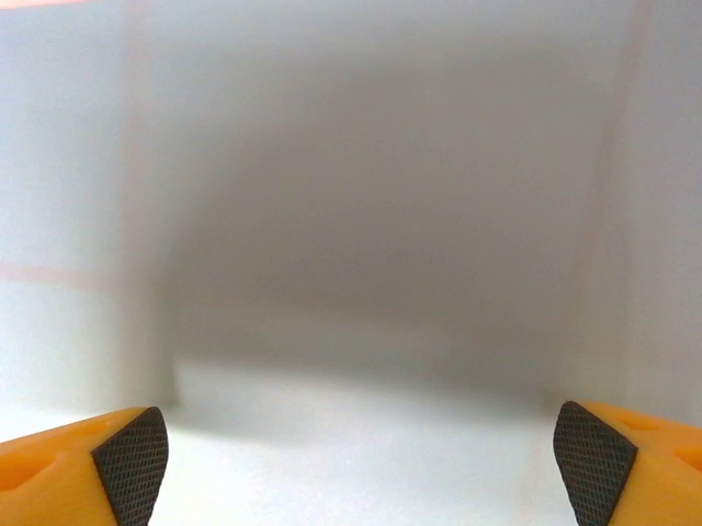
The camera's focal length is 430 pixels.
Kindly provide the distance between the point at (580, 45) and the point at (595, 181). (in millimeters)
28 millimeters

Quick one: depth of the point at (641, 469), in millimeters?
67 millimeters

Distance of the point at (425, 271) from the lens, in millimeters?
97 millimeters

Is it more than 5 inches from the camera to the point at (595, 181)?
Nope

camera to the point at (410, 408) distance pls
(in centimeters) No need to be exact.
10 centimeters

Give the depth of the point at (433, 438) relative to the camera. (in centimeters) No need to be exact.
11 centimeters

